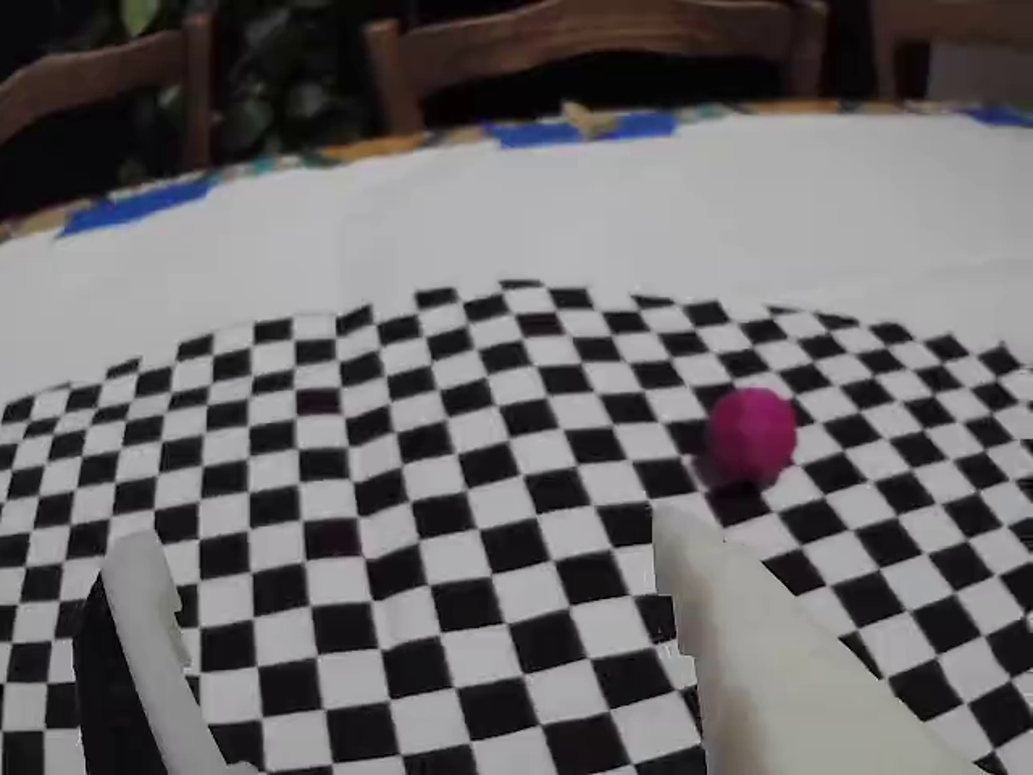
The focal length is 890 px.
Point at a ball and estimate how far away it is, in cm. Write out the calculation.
Pixel: (751, 430)
Opposite edges: (751, 386), (751, 485)
Apparent span = 485 - 386 = 99 px
True span ≈ 3.4 cm
Depth = focal length · true span / apparent span = 890 · 3.4 / 99 = 30.6 cm
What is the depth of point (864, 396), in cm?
35.5
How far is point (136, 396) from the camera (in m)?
0.36
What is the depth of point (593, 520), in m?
0.30
